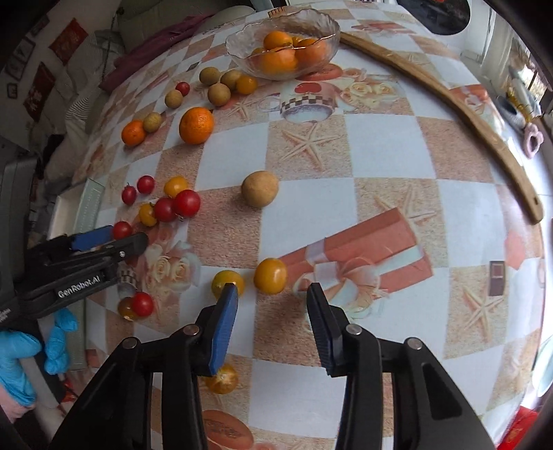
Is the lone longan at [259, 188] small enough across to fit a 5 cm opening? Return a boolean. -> true
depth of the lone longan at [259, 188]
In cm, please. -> 13.3 cm
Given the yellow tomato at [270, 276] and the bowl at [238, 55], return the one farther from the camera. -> the bowl
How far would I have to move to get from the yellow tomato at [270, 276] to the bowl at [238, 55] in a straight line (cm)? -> 20.0 cm
